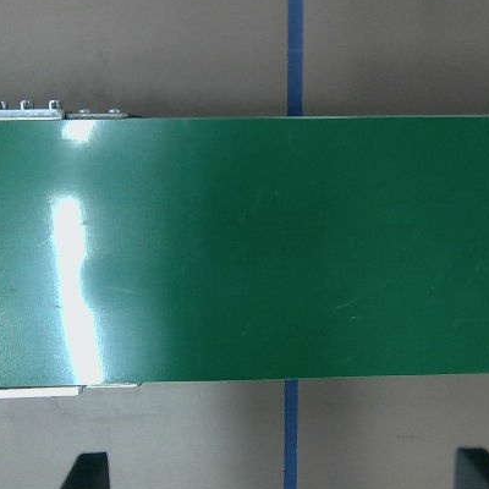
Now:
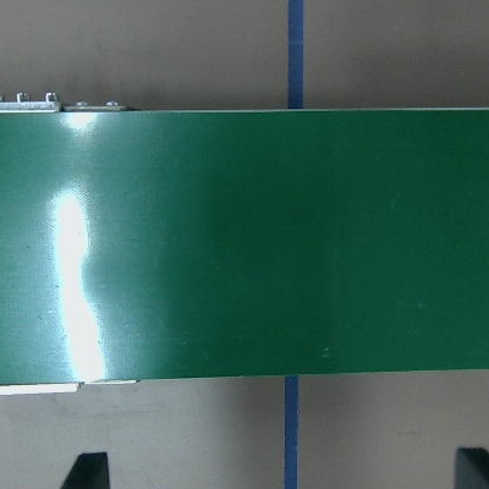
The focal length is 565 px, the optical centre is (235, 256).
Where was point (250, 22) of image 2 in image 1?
[250, 30]
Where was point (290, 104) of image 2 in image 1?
[289, 111]
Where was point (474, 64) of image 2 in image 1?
[472, 70]
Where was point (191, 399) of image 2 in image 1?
[191, 402]
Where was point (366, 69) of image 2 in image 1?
[364, 75]
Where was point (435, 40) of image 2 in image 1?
[433, 48]
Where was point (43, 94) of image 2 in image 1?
[46, 102]
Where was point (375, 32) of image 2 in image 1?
[374, 39]
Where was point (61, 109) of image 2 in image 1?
[64, 116]
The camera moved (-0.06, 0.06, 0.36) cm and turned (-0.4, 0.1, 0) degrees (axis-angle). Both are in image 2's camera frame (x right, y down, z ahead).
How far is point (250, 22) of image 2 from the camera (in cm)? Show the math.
Match in image 1: (250, 30)
Lens distortion: small
Corrected for the turn = (250, 30) rotated by (0.4, -0.1, 0) degrees = (249, 25)
Parallax in y = 25 - 22 = 3 px, too small to triangulate
Estimated depth: about 35.5 cm
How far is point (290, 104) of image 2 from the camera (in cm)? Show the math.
Match in image 1: (289, 111)
Lens distortion: small
Corrected for the turn = (289, 111) rotated by (0.4, -0.1, 0) degrees = (288, 107)
Parallax in y = 107 - 104 = 3 px, too small to triangulate
Estimated depth: about 36.7 cm
